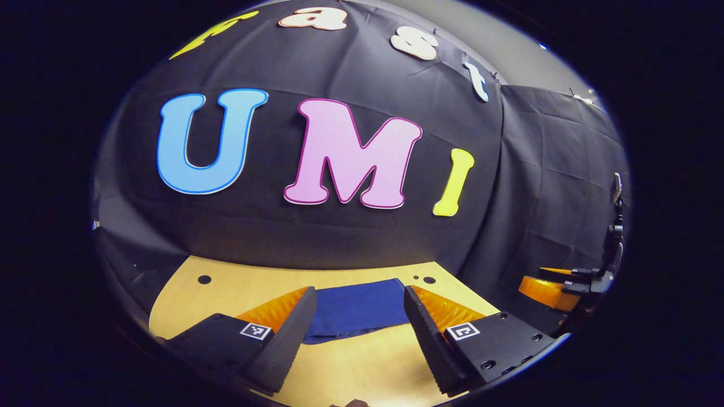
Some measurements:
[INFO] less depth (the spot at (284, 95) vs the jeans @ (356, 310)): the spot at (284, 95)
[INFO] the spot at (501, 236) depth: 0.716m
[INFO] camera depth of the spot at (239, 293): 0.395m
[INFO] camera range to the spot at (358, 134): 0.432m
